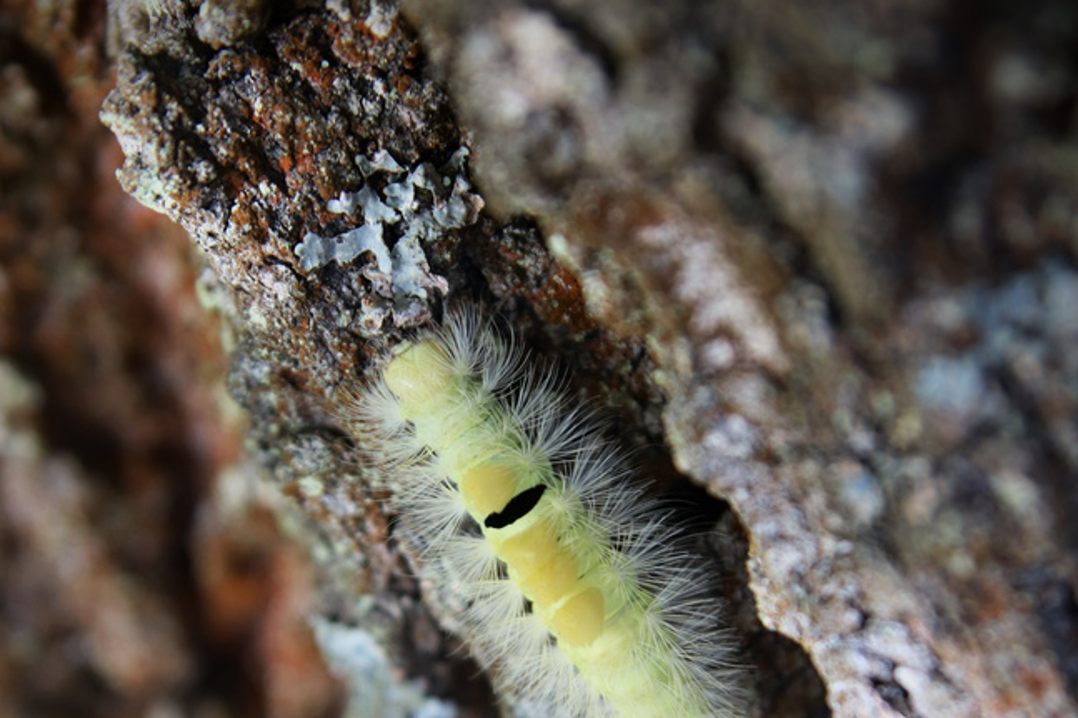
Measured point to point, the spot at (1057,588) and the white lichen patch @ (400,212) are 1.7 inches apart.
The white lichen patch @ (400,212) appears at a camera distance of 3.0 inches.
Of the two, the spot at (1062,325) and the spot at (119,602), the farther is the spot at (119,602).
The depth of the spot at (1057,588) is 2.3 inches.
